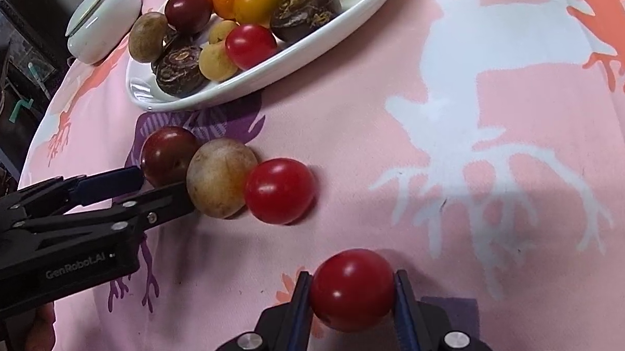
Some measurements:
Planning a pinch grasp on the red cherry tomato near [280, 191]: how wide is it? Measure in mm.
34 millimetres.
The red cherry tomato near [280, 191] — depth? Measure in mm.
135 millimetres.
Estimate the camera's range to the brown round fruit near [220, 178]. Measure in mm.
142 millimetres.
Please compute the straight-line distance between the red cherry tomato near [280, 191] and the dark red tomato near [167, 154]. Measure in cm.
7.5 centimetres.
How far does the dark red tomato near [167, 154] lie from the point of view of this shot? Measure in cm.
15.2 centimetres.
